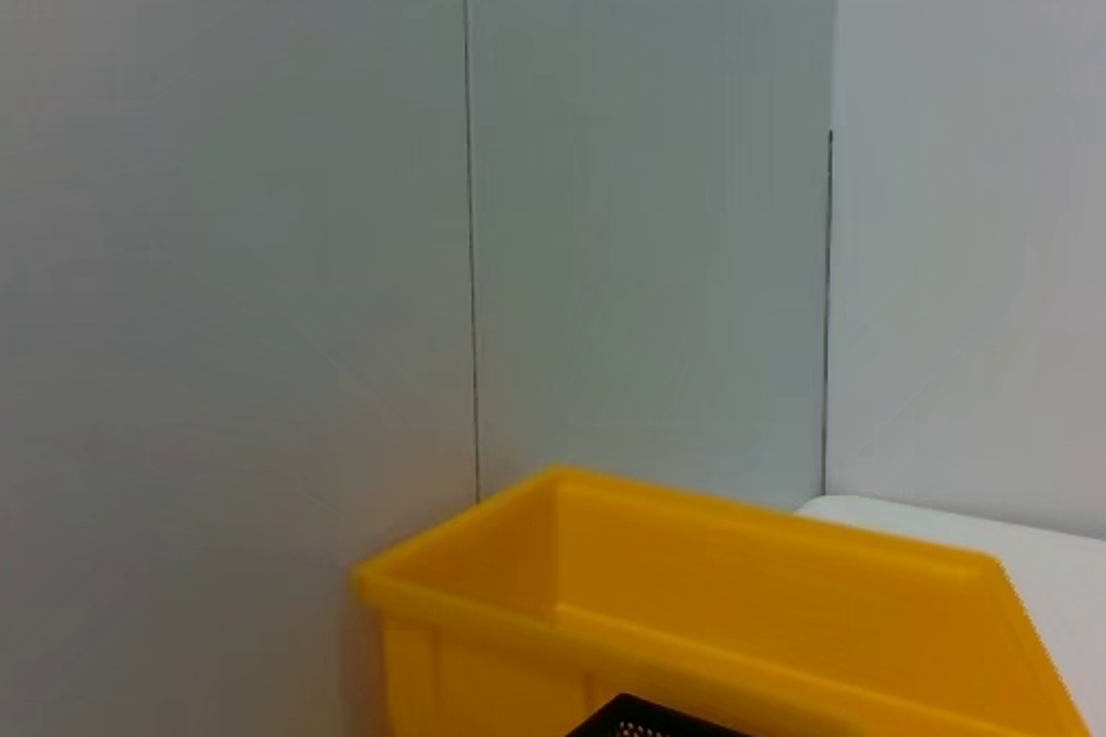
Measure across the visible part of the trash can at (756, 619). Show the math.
Physical size ≈ 22.9 cm
Endpoints: (372, 619), (1028, 619)
Size in the image = 1028 - 372 = 656 px
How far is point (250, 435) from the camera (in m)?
0.44
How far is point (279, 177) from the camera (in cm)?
44.1
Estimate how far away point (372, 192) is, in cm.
48.2
